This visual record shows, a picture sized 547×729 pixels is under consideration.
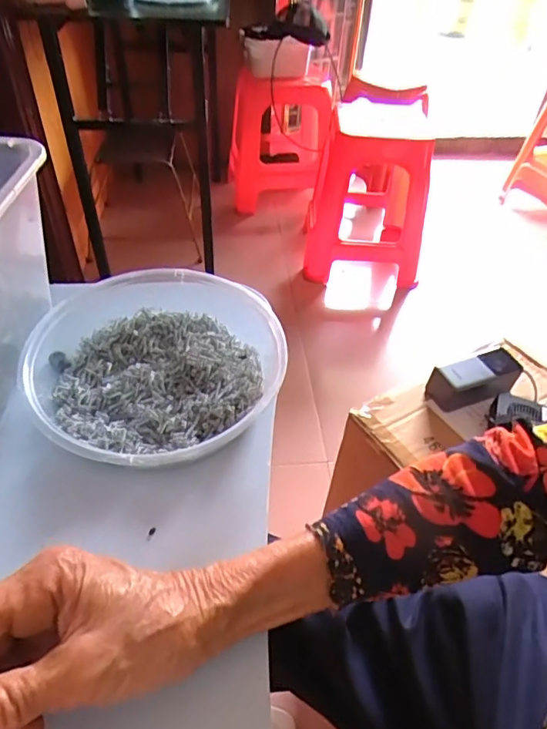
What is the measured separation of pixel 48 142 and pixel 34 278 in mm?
1177

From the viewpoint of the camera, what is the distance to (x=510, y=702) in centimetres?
36.2

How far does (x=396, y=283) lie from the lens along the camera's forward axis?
167.5cm

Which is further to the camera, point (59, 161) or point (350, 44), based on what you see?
point (350, 44)

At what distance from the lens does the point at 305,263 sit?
1.692 metres

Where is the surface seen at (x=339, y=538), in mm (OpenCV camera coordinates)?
(36, 94, 269)

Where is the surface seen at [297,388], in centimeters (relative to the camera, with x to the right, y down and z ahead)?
(7.2, 7.2, 146.9)

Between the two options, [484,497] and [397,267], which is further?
[397,267]

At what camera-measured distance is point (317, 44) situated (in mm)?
1748

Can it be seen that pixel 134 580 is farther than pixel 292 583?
No

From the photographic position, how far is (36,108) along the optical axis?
127.9cm

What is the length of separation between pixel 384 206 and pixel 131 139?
0.967m

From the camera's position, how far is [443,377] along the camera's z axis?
70.1cm

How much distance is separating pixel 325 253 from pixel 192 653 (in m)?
1.514

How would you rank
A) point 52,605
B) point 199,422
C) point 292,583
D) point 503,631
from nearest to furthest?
point 52,605
point 292,583
point 199,422
point 503,631

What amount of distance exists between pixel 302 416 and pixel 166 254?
30.67 inches

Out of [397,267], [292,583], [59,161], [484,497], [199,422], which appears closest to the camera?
[292,583]

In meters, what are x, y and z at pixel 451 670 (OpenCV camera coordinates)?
(0.140, 0.240, 0.392)

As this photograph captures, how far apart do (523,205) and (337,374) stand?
123.1 cm

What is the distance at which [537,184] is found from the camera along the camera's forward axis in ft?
6.870

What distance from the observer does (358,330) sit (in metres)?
1.597

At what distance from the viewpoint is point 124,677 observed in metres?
0.207

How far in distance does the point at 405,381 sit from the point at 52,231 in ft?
4.149
